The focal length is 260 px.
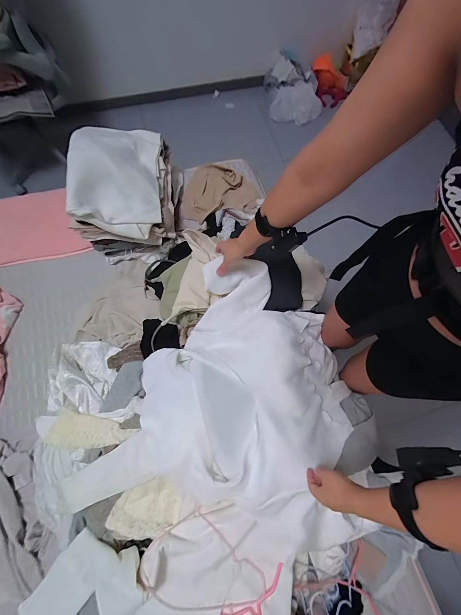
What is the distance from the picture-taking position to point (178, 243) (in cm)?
84.4

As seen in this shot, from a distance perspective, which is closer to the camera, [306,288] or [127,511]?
[127,511]

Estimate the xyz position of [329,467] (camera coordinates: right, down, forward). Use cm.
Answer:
(21.7, 35.0, 56.3)

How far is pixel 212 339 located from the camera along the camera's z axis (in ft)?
2.22

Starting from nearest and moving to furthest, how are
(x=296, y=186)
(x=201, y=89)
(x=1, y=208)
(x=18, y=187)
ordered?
(x=296, y=186), (x=1, y=208), (x=18, y=187), (x=201, y=89)

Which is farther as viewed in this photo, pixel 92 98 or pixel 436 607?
pixel 92 98

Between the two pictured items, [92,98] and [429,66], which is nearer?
[429,66]

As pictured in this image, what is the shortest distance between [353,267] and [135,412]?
0.65 metres

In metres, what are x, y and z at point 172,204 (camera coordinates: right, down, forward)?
(-0.193, -0.342, 0.855)

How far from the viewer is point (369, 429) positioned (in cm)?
69.8

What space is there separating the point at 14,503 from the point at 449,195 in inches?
40.59

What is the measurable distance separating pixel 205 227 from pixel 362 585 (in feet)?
3.50

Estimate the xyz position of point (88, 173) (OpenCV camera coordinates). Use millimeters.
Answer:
(-371, -351, 673)

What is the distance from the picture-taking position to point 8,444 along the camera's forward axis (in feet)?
2.24

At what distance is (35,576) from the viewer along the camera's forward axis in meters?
0.60

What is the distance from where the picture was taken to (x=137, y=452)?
577 mm

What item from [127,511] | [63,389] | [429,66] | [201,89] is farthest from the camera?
[201,89]

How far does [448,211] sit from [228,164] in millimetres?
910

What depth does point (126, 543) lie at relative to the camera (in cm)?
59.1

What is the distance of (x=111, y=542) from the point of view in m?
0.59

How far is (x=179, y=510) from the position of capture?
23.79 inches

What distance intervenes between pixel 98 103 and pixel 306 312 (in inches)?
68.54

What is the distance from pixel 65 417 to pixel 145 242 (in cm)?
53.0
